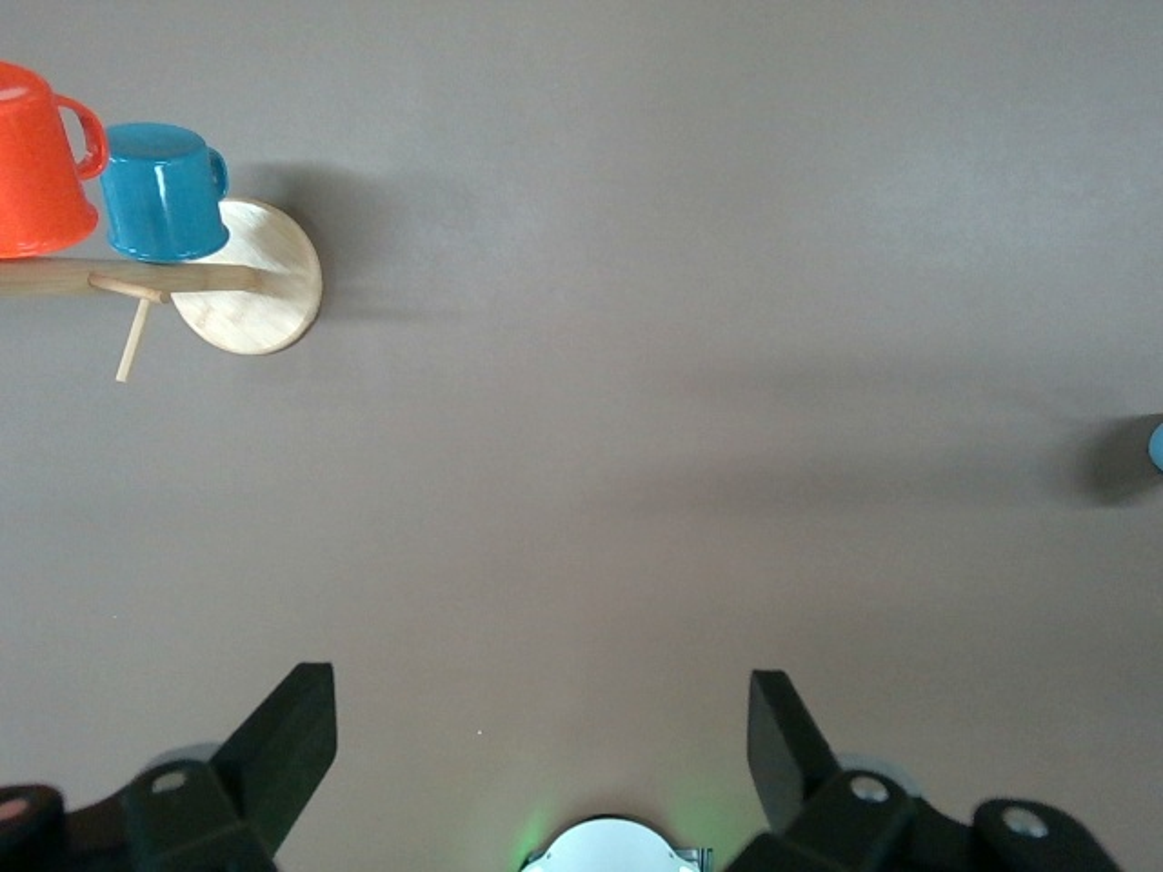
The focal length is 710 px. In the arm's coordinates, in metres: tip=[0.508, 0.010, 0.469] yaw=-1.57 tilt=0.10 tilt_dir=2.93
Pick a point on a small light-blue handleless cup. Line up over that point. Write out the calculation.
Small light-blue handleless cup: pixel (164, 180)
Going straight down, the gripper lands at: (586, 417)
Offset right in the picture ≈ -0.262 m
Offset up in the picture ≈ 0.179 m
Picture right, in the arm's axes = (cos(yaw), sin(yaw)) = (cos(-1.57), sin(-1.57)) = (0.001, -1.000)
Picture up, in the arm's axes = (-sin(yaw), cos(yaw)) = (1.000, 0.001)
Move = offset right · picture right + offset up · picture up = -0.262 · (0.001, -1.000) + 0.179 · (1.000, 0.001) = (0.179, 0.262) m
Target = tip + move = (0.508, 0.010) + (0.179, 0.262) = (0.687, 0.272) m
Distance to move = √(0.179² + 0.262²) = 0.317 m
Lined up already (within 0.02 m)? 0.317 ≥ 0.02, so no
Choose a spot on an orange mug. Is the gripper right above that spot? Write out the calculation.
Orange mug: pixel (46, 213)
Going straight down, the gripper lands at: (586, 417)
Offset right in the picture ≈ -0.252 m
Offset up in the picture ≈ 0.143 m
Picture right, in the arm's axes = (cos(yaw), sin(yaw)) = (cos(-1.57), sin(-1.57)) = (0.001, -1.000)
Picture up, in the arm's axes = (-sin(yaw), cos(yaw)) = (1.000, 0.001)
Move = offset right · picture right + offset up · picture up = -0.252 · (0.001, -1.000) + 0.143 · (1.000, 0.001) = (0.143, 0.252) m
Target = tip + move = (0.508, 0.010) + (0.143, 0.252) = (0.651, 0.262) m
Distance to move = √(0.143² + 0.252²) = 0.290 m
Lined up (within 0.02 m)? 0.290 ≥ 0.02, so no
